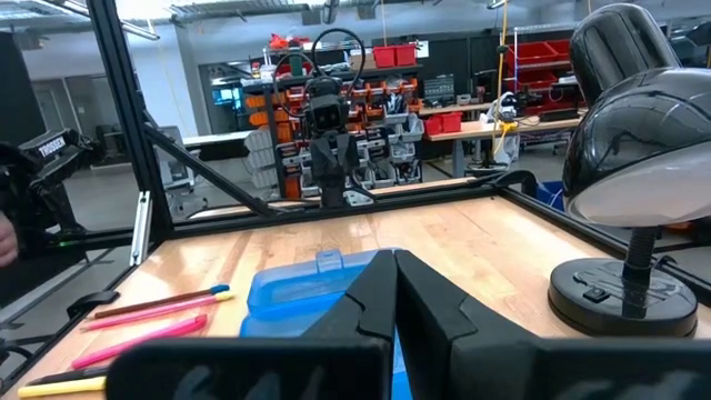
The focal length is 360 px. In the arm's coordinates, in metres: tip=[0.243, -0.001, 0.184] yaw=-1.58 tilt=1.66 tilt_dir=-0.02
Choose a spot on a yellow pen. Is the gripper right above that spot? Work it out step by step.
Yellow pen: at (87, 385)
Where the gripper would land: below the image
Error right in the image ≈ -0.291 m
Error up in the image ≈ 0.180 m
Image right, in the arm's axes = (cos(yaw), sin(yaw)) = (cos(-1.58), sin(-1.58)) = (-0.009, -1.000)
Image up, in the arm's axes = (-sin(yaw), cos(yaw)) = (1.000, -0.009)
Move = error right × image right + error up × image up = -0.291 × (-0.009, -1.000) + 0.180 × (1.000, -0.009) = (0.183, 0.289) m
Target = tip + move = (0.243, -0.001) + (0.183, 0.289) = (0.426, 0.288) m
Distance to move = √(0.183² + 0.289²) = 0.342 m
Lined up (within 0.02 m)? 0.342 ≥ 0.02, so no
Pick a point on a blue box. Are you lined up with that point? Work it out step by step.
Blue box: at (294, 290)
Where the gripper would land: below the image
Error right in the image ≈ -0.097 m
Error up in the image ≈ 0.262 m
Image right, in the arm's axes = (cos(yaw), sin(yaw)) = (cos(-1.58), sin(-1.58)) = (-0.009, -1.000)
Image up, in the arm's axes = (-sin(yaw), cos(yaw)) = (1.000, -0.009)
Move = error right × image right + error up × image up = -0.097 × (-0.009, -1.000) + 0.262 × (1.000, -0.009) = (0.263, 0.095) m
Target = tip + move = (0.243, -0.001) + (0.263, 0.095) = (0.506, 0.094) m
Distance to move = √(0.263² + 0.095²) = 0.280 m
Lined up (within 0.02 m)? 0.280 ≥ 0.02, so no
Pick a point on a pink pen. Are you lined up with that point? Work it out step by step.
Pink pen: at (186, 327)
Where the gripper would land: below the image
Error right in the image ≈ -0.231 m
Error up in the image ≈ 0.262 m
Image right, in the arm's axes = (cos(yaw), sin(yaw)) = (cos(-1.58), sin(-1.58)) = (-0.009, -1.000)
Image up, in the arm's axes = (-sin(yaw), cos(yaw)) = (1.000, -0.009)
Move = error right × image right + error up × image up = -0.231 × (-0.009, -1.000) + 0.262 × (1.000, -0.009) = (0.264, 0.229) m
Target = tip + move = (0.243, -0.001) + (0.264, 0.229) = (0.507, 0.228) m
Distance to move = √(0.264² + 0.229²) = 0.349 m
Lined up (within 0.02 m)? 0.349 ≥ 0.02, so no
